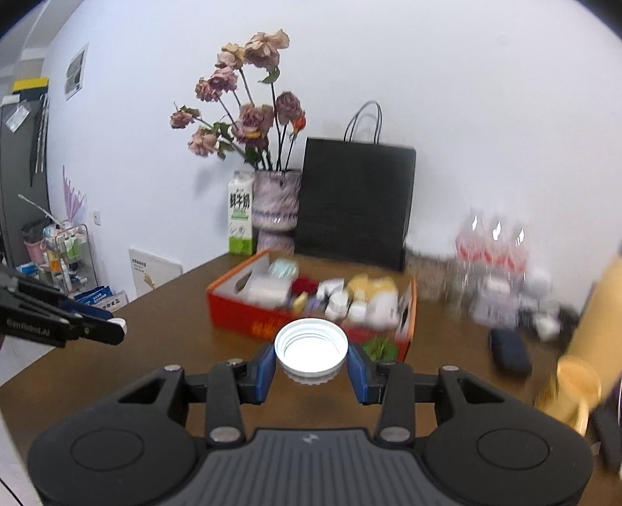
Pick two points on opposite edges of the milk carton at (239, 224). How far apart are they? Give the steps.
Physical span ≈ 22.6 cm
Edges: (239, 253), (241, 171)
Span in pixels = √((241 - 239)² + (253 - 171)²) = 82 px
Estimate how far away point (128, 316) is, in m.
0.48
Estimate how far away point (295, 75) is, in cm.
62.8
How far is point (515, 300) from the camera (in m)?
0.51
